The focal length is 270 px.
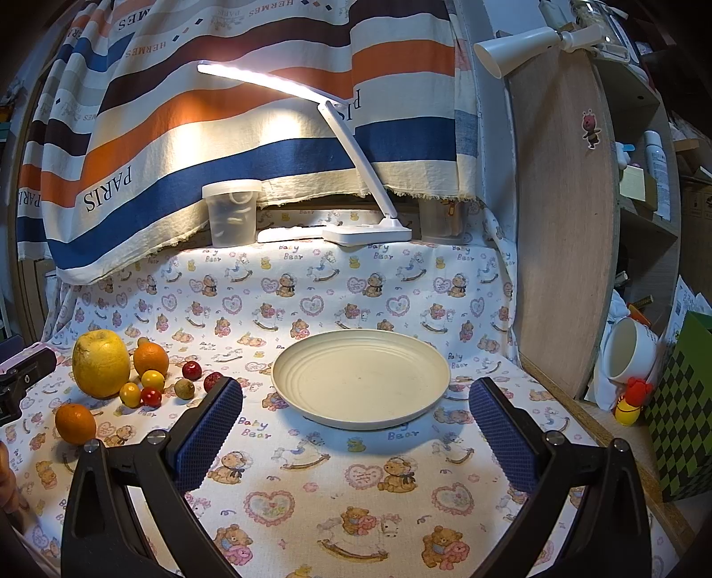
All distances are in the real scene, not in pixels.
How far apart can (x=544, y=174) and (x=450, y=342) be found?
0.957 feet

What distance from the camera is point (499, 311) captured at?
414 millimetres

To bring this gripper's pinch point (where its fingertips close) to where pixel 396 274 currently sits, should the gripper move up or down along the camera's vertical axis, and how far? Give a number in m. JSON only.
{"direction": "up", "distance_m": 0.075}

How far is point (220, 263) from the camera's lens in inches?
15.19

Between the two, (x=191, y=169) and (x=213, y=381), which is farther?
(x=191, y=169)

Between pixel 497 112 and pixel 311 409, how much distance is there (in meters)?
0.535

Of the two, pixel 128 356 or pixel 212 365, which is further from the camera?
pixel 212 365

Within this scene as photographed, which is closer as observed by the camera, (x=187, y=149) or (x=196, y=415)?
(x=196, y=415)

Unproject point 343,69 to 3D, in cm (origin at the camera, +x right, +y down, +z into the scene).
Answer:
(-2.4, -43.1, 37.4)

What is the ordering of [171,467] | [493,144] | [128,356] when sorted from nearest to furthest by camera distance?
[171,467]
[128,356]
[493,144]

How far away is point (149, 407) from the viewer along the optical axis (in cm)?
22.0

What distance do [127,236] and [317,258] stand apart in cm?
34.0

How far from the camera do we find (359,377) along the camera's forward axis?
0.999 feet

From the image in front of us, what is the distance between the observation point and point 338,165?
46.0 centimetres

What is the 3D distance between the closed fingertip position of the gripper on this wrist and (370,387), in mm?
170

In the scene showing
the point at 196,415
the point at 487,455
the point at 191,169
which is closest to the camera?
the point at 196,415

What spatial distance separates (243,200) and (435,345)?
1.226ft

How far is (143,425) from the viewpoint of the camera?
7.56 inches

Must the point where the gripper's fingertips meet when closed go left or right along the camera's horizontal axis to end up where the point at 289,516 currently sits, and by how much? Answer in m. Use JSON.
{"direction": "left", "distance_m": 0.046}

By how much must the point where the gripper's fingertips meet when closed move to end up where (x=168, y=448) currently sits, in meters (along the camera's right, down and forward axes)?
(-0.056, 0.007, -0.072)

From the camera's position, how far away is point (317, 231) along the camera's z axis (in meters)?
0.441

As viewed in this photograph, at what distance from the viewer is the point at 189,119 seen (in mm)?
311

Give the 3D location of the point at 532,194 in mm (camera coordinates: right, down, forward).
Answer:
(266, -159, 326)

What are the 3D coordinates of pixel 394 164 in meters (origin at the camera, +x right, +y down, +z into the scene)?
(0.055, -0.196, 0.356)

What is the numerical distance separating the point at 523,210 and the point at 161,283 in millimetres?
620

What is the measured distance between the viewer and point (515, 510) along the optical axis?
12.5 centimetres

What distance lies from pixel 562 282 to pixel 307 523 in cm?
37.5
